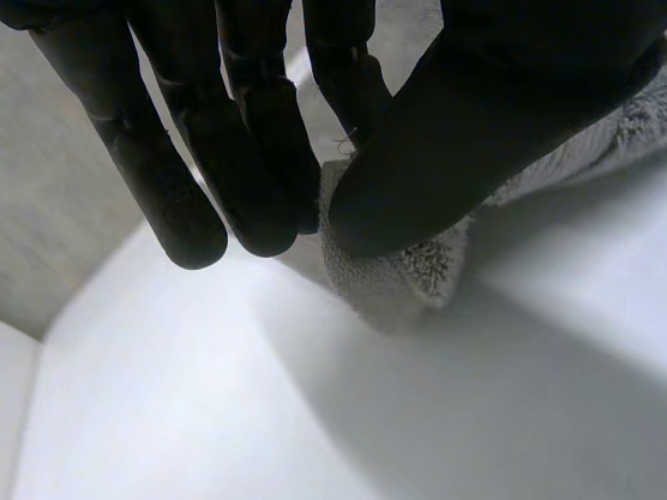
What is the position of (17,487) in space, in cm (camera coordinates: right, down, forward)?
(-25.5, 19.2, 36.5)

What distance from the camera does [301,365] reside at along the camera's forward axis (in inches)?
8.97

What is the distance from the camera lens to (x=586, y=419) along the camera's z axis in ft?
0.43

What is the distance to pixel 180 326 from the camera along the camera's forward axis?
34.3cm

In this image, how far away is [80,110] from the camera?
0.54 m

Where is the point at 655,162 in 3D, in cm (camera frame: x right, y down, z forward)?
(11.4, -3.1, 16.9)

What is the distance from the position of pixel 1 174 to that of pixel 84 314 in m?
0.19

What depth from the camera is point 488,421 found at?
15.0 centimetres

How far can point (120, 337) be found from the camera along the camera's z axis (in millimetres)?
411

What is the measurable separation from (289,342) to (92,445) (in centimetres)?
19.0

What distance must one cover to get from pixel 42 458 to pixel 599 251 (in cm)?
42.0

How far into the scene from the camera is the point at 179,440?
0.846ft

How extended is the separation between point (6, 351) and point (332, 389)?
0.48 metres

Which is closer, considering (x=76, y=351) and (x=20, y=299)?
(x=76, y=351)

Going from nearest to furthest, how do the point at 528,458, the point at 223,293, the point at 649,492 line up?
the point at 649,492 < the point at 528,458 < the point at 223,293

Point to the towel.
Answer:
(415, 271)

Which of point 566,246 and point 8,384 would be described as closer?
point 566,246

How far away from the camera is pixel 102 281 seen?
1.818ft
